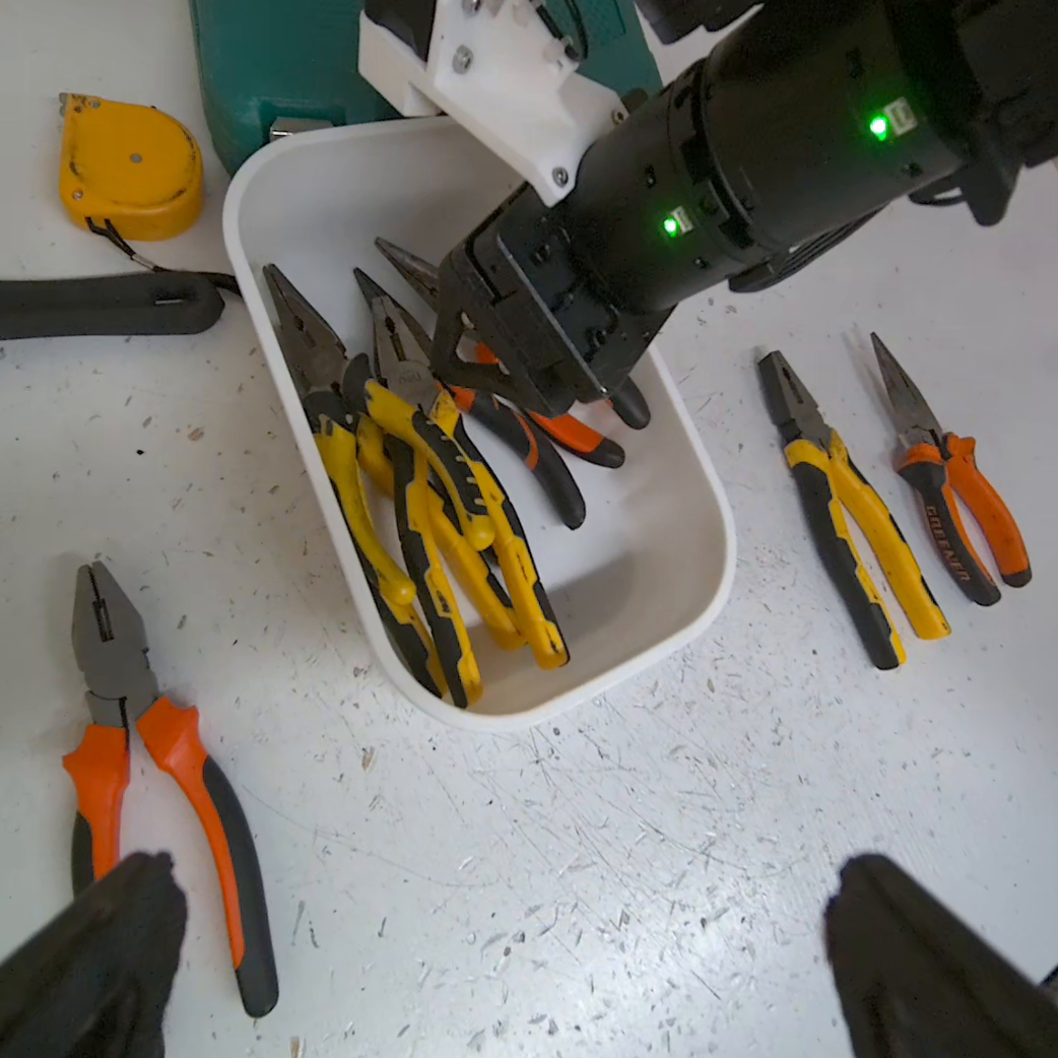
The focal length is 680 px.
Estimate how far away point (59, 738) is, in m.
0.250
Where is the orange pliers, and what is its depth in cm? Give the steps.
Pixel: (934, 465)
Opposite edges: (907, 482), (975, 447)
Apparent size = √((975 - 907)² + (482 - 447)²) = 76 px
Physical size ≈ 4.8 cm
Distance = focal length × physical size / apparent size = 680 × 4.8 / 76 = 42.9 cm
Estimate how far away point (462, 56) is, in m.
0.223
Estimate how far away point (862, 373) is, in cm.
43.9
